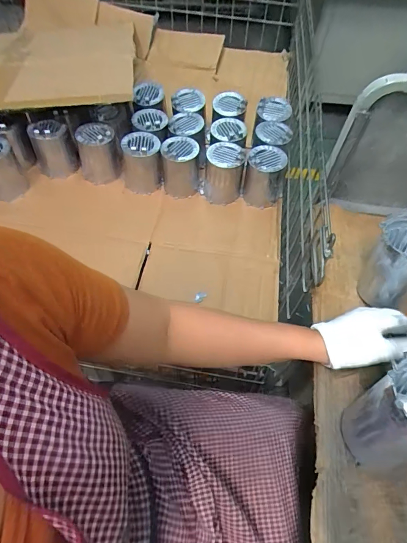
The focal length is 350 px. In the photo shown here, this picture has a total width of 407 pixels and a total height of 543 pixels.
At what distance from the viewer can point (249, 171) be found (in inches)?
30.07

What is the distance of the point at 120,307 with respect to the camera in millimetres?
352

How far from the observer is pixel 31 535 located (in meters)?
0.224

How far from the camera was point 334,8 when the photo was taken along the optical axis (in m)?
1.495

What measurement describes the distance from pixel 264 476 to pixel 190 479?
0.153m

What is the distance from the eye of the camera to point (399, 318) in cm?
42.7

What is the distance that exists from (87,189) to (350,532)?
0.826 metres

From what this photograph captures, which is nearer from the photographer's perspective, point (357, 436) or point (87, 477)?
point (87, 477)

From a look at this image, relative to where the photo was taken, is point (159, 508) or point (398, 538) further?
point (159, 508)

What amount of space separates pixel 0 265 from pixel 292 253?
0.561 metres

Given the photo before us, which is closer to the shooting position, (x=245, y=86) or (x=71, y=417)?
(x=71, y=417)

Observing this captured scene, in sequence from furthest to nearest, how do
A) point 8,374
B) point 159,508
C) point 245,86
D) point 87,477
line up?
1. point 245,86
2. point 159,508
3. point 87,477
4. point 8,374

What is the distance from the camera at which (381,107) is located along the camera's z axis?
49.0 cm

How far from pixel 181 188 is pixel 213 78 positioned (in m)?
0.480

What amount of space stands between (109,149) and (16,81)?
11.10 inches

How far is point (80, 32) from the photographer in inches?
41.25

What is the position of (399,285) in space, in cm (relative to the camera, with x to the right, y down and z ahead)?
(26.7, 1.9, 47.2)

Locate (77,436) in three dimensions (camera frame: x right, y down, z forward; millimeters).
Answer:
(-98, 127, 268)

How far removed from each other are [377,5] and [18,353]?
6.280 ft

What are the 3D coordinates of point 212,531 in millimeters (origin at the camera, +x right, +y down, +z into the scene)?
(13, 350, 467)

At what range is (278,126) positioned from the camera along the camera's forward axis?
845mm

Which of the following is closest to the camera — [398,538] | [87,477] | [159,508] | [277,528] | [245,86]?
[87,477]

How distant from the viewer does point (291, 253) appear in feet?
2.292
